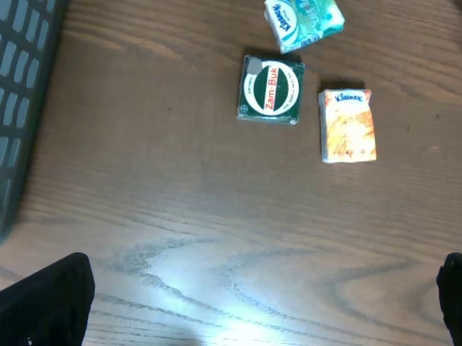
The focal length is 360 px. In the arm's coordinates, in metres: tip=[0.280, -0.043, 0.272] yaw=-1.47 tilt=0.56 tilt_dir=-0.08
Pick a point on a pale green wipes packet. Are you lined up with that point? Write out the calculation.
Pale green wipes packet: at (302, 14)
Spot straight below the gripper: (231, 205)
Offset right in the image ~ 0.065 m
Offset up in the image ~ 0.192 m
Image right, in the arm's axes = (cos(yaw), sin(yaw)) = (cos(-1.47), sin(-1.47)) = (0.101, -0.995)
Image up, in the arm's axes = (-sin(yaw), cos(yaw)) = (0.995, 0.101)
Move = offset right * image right + offset up * image up = 0.065 * (0.101, -0.995) + 0.192 * (0.995, 0.101) = (0.198, -0.045) m
New position = tip + move = (0.280, -0.043) + (0.198, -0.045) = (0.478, -0.088) m
Distance to move = sqrt(0.198**2 + (-0.045)**2) = 0.203 m
Lined up (within 0.02 m)? 0.203 >= 0.02, so no
